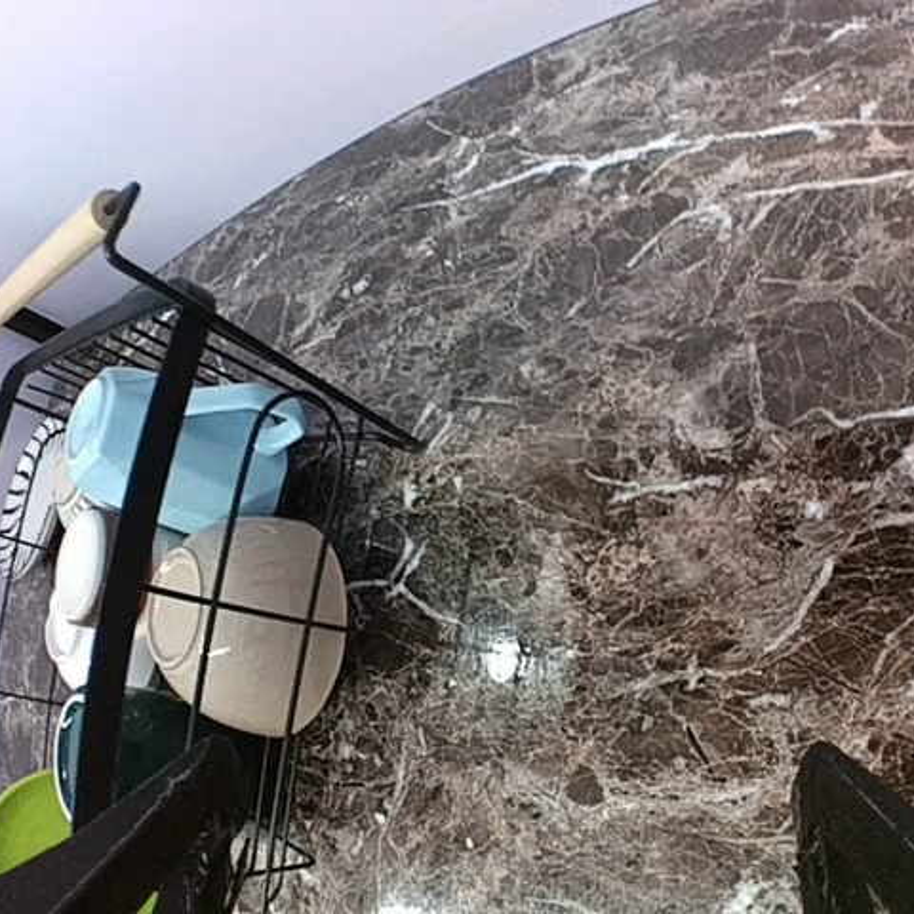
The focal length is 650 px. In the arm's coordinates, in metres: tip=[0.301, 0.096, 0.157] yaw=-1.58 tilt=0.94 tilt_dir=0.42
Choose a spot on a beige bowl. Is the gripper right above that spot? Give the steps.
Beige bowl: at (273, 553)
Where the gripper would land: (730, 733)
Error right in the image ~ -0.184 m
Error up in the image ~ 0.079 m
Image right, in the arm's axes = (cos(yaw), sin(yaw)) = (cos(-1.58), sin(-1.58)) = (-0.009, -1.000)
Image up, in the arm's axes = (-sin(yaw), cos(yaw)) = (1.000, -0.009)
Move = error right * image right + error up * image up = -0.184 * (-0.009, -1.000) + 0.079 * (1.000, -0.009) = (0.081, 0.183) m
Target = tip + move = (0.301, 0.096) + (0.081, 0.183) = (0.382, 0.279) m
Length of the move = sqrt(0.081**2 + 0.183**2) = 0.200 m
Lined up (within 0.02 m)? 0.200 >= 0.02, so no
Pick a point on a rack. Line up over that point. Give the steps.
Rack: at (187, 362)
Where the gripper would land: (730, 733)
Error right in the image ~ -0.137 m
Error up in the image ~ 0.123 m
Image right, in the arm's axes = (cos(yaw), sin(yaw)) = (cos(-1.58), sin(-1.58)) = (-0.009, -1.000)
Image up, in the arm's axes = (-sin(yaw), cos(yaw)) = (1.000, -0.009)
Move = error right * image right + error up * image up = -0.137 * (-0.009, -1.000) + 0.123 * (1.000, -0.009) = (0.124, 0.136) m
Target = tip + move = (0.301, 0.096) + (0.124, 0.136) = (0.425, 0.232) m
Length of the move = sqrt(0.124**2 + 0.136**2) = 0.184 m
Lined up already (within 0.02 m)? 0.184 >= 0.02, so no
